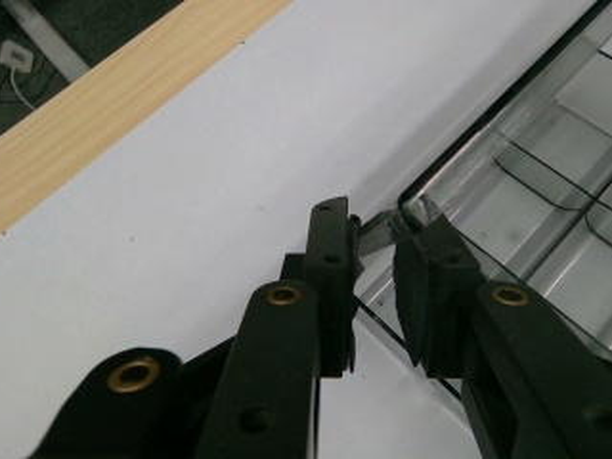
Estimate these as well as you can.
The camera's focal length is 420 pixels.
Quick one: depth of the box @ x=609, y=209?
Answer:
Its depth is about 19 cm.
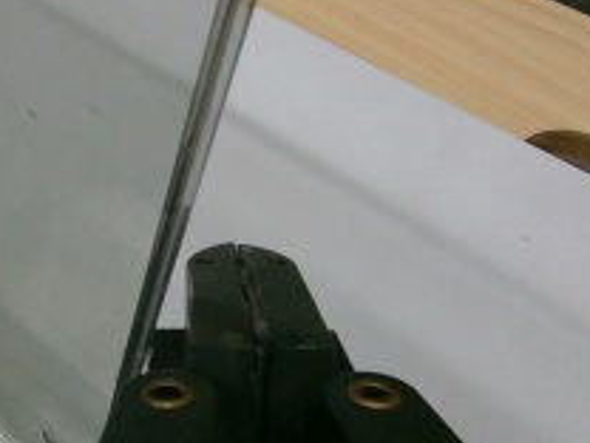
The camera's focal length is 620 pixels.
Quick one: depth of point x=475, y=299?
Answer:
Its depth is about 20 cm.
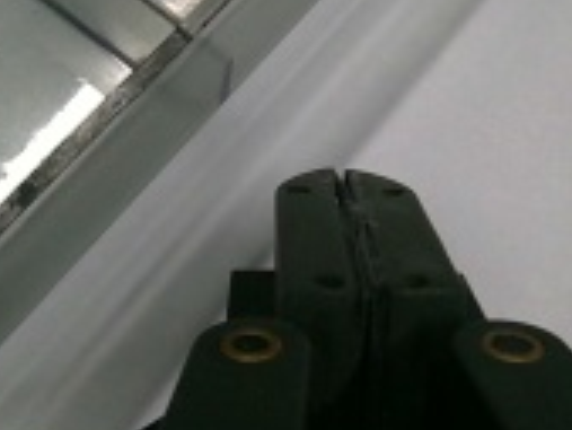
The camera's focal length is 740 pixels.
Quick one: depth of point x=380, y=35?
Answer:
Its depth is about 14 cm.
